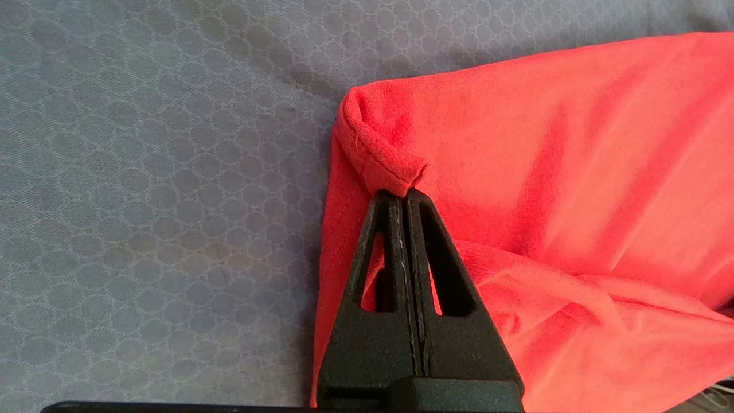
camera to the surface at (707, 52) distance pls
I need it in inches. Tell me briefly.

It's roughly 7.7 inches from the lens.

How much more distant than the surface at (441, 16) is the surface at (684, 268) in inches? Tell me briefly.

3.4 inches, approximately.

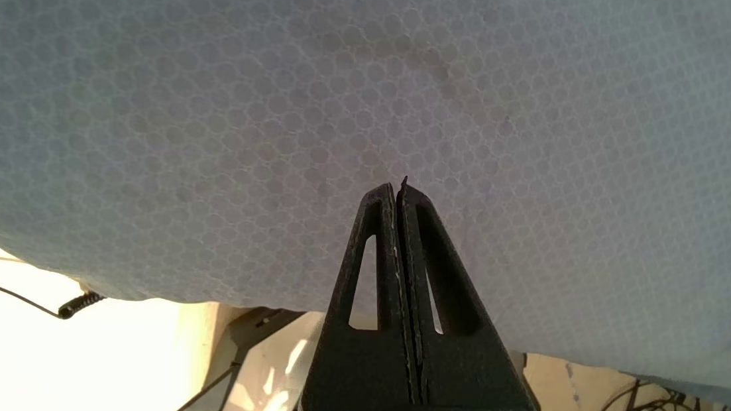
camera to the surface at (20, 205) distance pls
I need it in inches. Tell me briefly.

It's roughly 6.5 inches from the lens.

